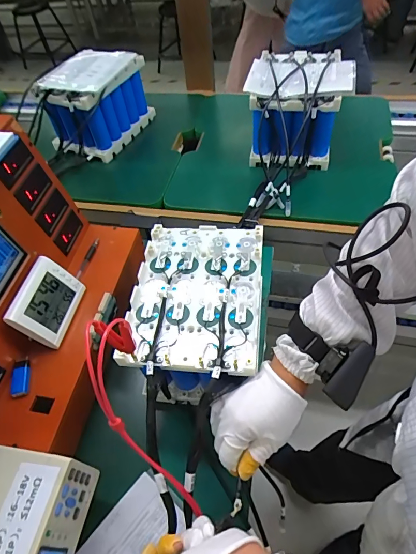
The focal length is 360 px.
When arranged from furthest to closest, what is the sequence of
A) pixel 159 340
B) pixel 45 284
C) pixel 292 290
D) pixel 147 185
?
1. pixel 292 290
2. pixel 147 185
3. pixel 45 284
4. pixel 159 340

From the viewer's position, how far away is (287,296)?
1.087m

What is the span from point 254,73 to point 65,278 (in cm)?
60.0

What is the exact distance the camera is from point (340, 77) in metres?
0.751

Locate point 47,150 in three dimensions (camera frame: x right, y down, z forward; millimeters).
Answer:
(-433, -344, 973)

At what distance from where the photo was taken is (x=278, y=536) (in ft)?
3.505

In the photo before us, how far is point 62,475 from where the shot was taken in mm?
405

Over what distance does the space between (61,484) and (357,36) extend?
2.500m

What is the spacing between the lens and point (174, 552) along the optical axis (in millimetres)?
349

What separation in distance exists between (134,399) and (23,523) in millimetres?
227

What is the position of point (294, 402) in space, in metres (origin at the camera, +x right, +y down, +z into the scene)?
(0.095, 0.137, 0.392)

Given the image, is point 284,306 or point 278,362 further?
point 284,306

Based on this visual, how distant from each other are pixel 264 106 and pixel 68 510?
0.740 meters

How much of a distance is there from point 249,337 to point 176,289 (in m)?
0.128

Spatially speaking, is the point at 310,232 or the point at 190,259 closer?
the point at 190,259

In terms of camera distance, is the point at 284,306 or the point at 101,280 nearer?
the point at 101,280

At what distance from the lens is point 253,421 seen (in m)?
0.384

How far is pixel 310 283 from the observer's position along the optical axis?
1.136 meters

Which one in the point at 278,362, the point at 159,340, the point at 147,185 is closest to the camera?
the point at 278,362

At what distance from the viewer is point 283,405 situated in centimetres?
38.9

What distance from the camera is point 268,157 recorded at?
2.695 ft

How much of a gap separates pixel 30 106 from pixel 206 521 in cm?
125.0

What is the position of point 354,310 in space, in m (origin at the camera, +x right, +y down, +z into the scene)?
(0.160, 0.037, 0.391)
